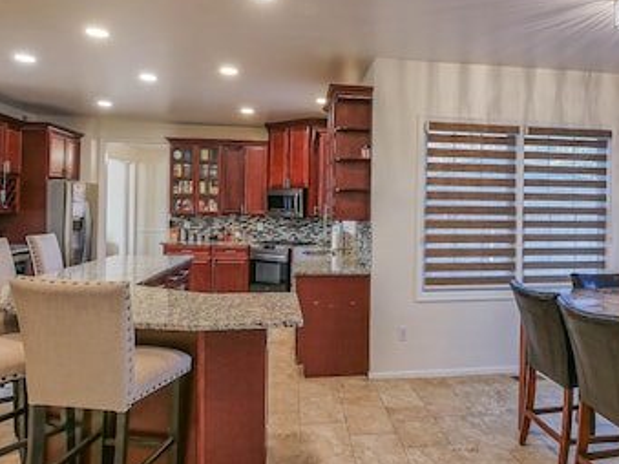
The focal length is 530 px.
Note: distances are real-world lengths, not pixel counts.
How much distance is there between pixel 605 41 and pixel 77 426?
3789mm

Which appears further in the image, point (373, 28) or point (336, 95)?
point (336, 95)

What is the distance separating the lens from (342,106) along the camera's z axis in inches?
164

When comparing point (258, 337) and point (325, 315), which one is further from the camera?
point (325, 315)

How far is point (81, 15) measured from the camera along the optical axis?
3.43 m

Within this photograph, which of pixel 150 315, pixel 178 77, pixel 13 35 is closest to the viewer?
pixel 150 315

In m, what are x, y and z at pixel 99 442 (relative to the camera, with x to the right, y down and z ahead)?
(-0.89, 0.92, 2.49)

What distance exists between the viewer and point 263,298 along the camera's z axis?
2.56m

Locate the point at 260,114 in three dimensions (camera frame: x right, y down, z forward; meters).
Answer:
(-0.57, -1.45, 6.63)

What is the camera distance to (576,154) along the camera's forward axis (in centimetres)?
414

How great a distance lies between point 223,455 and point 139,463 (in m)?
0.38

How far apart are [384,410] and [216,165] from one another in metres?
4.68

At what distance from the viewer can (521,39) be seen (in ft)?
11.2

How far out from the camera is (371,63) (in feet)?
13.5

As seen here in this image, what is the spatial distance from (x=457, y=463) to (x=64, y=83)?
15.7 ft

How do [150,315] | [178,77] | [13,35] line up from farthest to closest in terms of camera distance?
[178,77] > [13,35] > [150,315]

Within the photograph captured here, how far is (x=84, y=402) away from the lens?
2081 millimetres

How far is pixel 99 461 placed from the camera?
2.48 metres

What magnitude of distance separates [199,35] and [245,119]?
11.1 ft

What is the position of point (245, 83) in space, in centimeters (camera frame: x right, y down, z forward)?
(-57, -138, 502)

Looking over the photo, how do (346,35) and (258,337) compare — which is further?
(346,35)

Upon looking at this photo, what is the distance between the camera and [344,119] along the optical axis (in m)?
4.18

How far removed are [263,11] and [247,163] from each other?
411 centimetres
